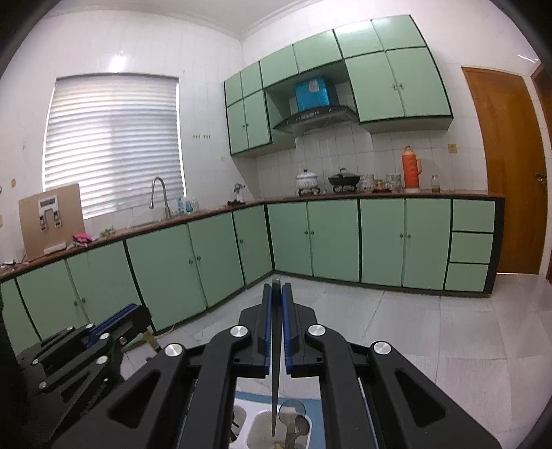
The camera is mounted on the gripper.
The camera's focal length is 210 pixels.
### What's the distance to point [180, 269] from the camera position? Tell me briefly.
Approximately 1.39 m.

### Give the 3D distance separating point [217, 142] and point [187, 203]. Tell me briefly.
Just about 0.84 m.

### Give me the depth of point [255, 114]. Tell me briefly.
Depth: 2.02 m.

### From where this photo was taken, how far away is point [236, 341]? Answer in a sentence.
Point [236, 341] sits about 0.07 m away.

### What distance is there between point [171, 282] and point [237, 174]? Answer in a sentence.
It's about 1.61 m.

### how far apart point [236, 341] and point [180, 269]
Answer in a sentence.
I get 1.49 m.

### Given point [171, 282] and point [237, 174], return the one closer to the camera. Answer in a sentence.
It looks like point [171, 282] is nearer.

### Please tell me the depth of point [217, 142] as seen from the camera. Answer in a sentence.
I'd say 2.24 m.

